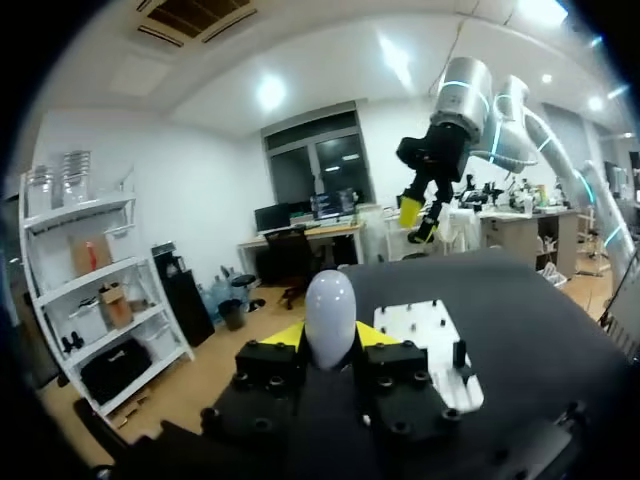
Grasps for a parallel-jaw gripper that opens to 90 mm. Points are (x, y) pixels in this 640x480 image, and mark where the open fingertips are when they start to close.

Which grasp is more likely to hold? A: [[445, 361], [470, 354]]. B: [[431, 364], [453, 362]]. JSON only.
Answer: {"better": "A", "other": "finger_hits_object"}

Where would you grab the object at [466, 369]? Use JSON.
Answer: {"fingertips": [[448, 352], [474, 385]]}

